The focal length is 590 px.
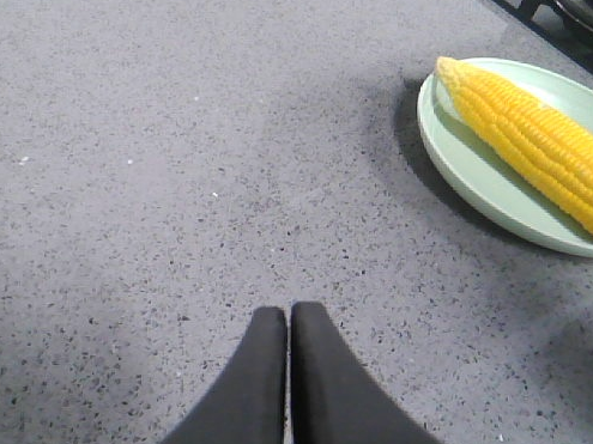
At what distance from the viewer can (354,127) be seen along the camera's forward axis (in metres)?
0.425

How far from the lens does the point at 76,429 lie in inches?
9.81

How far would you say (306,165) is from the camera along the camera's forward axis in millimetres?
386

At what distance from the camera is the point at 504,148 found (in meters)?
0.404

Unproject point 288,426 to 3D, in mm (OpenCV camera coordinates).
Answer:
(-3, 82, 242)

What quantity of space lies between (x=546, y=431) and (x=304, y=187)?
186 millimetres

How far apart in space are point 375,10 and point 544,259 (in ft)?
0.959

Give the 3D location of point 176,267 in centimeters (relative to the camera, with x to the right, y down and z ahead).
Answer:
(-6.3, 2.4, 31.2)

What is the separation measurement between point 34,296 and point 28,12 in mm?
247

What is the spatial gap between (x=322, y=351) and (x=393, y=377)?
0.709 ft

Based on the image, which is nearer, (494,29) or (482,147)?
(482,147)

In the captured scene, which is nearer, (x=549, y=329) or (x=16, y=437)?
(x=16, y=437)

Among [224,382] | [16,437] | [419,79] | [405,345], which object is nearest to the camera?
[224,382]

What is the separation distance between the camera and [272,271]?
325mm

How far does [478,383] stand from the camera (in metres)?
0.309

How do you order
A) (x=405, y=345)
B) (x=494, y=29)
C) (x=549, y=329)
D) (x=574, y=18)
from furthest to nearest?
1. (x=574, y=18)
2. (x=494, y=29)
3. (x=549, y=329)
4. (x=405, y=345)

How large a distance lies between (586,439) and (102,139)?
0.312 meters

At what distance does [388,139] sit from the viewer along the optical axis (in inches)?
16.68

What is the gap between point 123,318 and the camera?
286 millimetres

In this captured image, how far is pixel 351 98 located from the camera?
0.447 m

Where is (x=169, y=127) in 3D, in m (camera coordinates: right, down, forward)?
(-0.082, -0.062, 0.381)

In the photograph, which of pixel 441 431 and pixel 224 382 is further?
pixel 441 431

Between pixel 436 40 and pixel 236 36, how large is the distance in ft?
0.624
